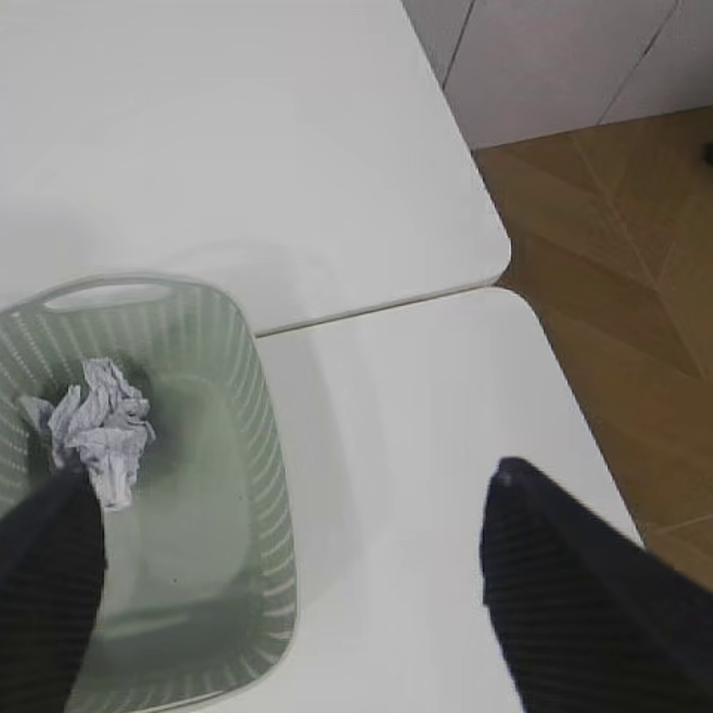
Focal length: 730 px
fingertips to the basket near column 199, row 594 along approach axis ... 8 in.
